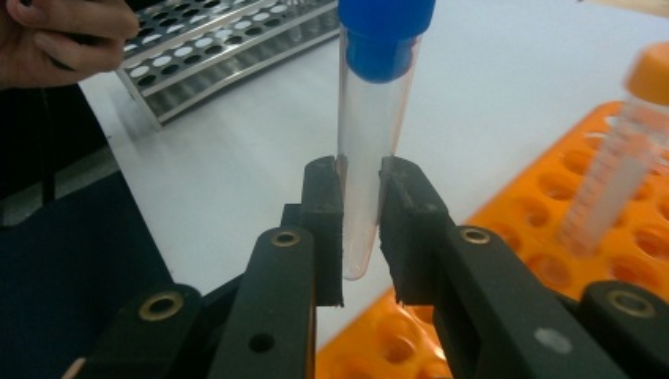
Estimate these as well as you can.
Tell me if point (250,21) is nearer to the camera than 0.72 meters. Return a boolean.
true
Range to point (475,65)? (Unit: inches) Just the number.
13.1
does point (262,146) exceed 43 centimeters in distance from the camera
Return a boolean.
false
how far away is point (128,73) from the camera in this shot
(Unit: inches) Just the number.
11.8
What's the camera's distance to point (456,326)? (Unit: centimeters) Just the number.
7.2
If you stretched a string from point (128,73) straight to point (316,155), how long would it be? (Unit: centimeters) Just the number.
18.3
